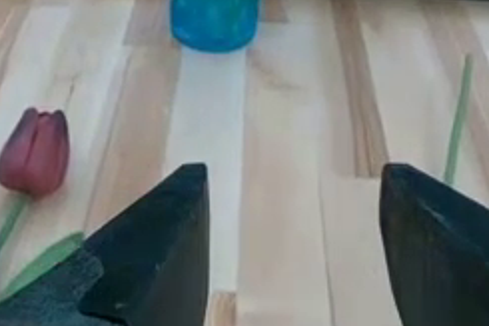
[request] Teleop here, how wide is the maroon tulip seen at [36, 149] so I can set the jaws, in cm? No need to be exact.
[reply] 3cm.
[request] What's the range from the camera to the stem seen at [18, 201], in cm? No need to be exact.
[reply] 34cm.
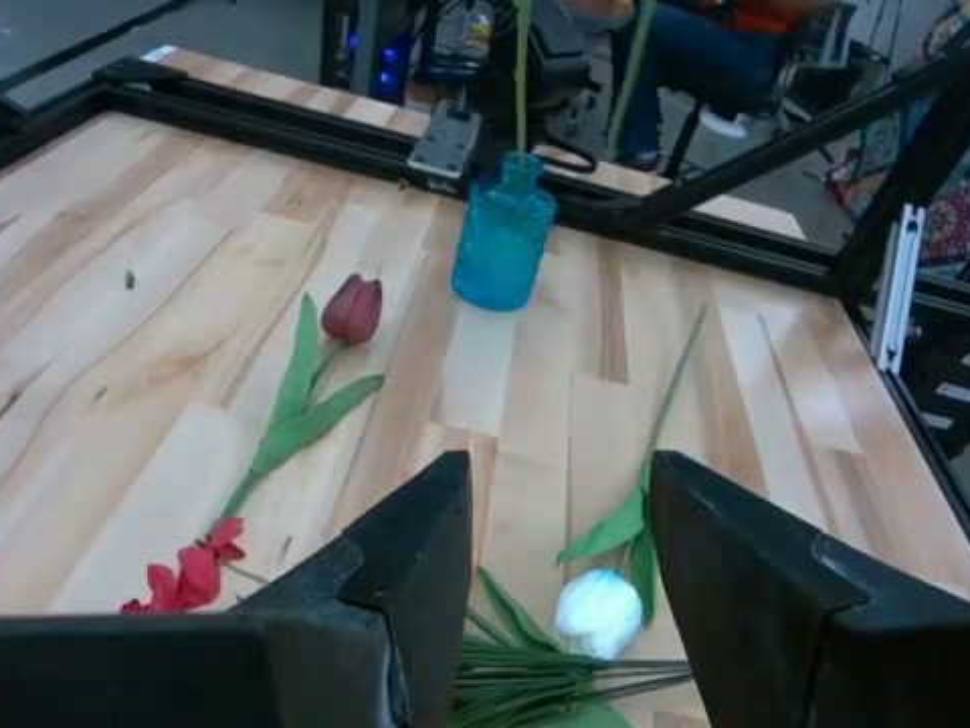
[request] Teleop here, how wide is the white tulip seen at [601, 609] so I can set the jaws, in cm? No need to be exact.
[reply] 4cm.
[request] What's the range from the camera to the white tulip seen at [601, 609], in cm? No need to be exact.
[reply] 29cm.
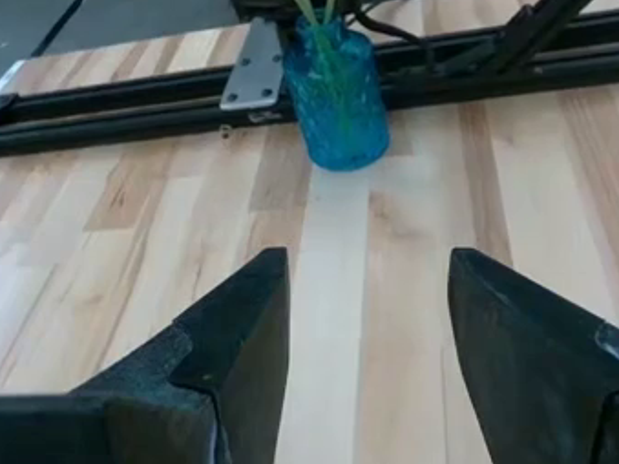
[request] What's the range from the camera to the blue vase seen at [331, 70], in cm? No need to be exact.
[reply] 40cm.
